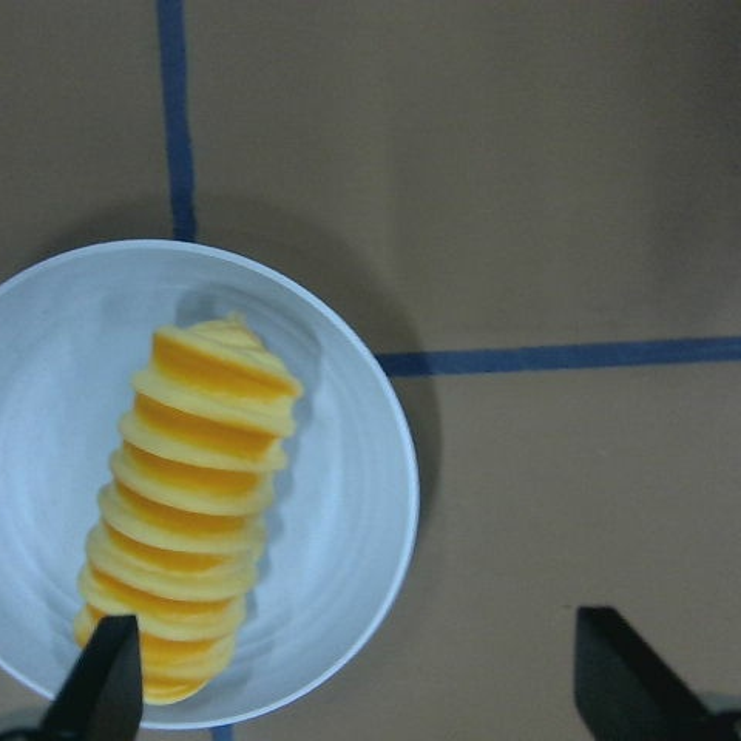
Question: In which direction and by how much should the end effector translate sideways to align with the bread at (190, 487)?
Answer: left by 51 mm

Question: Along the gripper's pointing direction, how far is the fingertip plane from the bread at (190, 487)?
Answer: about 94 mm

